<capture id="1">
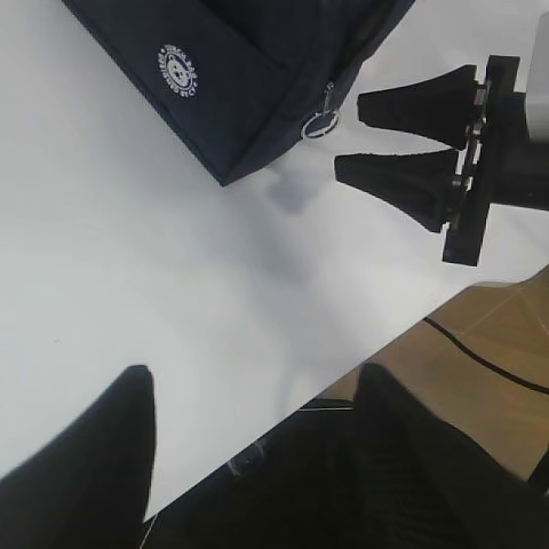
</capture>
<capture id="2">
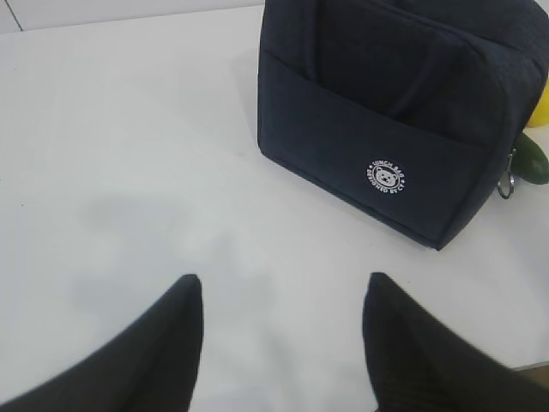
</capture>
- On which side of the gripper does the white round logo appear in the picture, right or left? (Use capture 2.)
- right
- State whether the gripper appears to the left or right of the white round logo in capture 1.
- right
